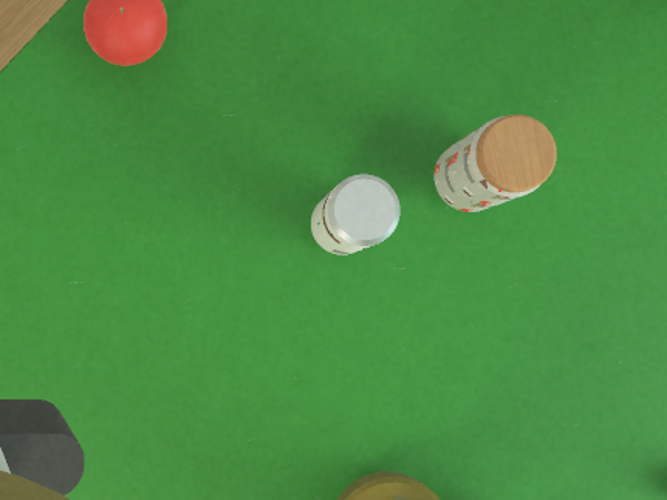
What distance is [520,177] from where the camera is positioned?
763 millimetres

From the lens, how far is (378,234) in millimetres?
760

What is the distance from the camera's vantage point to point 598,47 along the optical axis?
3.049ft

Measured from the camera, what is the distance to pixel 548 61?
0.923 meters

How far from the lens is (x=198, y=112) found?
88.3cm

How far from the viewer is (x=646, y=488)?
2.992ft

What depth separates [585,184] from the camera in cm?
92.1
